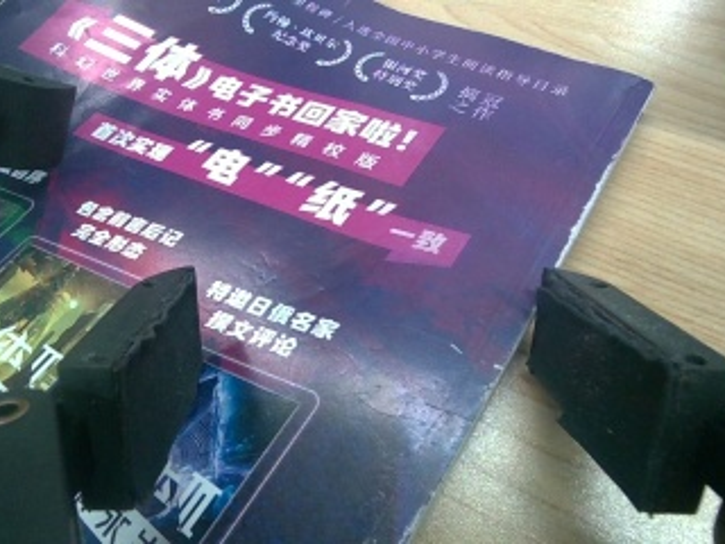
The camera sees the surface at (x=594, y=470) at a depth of 3.7 inches.
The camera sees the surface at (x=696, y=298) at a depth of 4.4 inches.
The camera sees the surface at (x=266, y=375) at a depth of 3.8 inches.
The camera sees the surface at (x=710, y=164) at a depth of 5.2 inches.
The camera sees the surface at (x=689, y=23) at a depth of 6.4 inches.
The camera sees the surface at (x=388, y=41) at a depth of 5.9 inches.
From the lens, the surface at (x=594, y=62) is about 6.1 inches away.
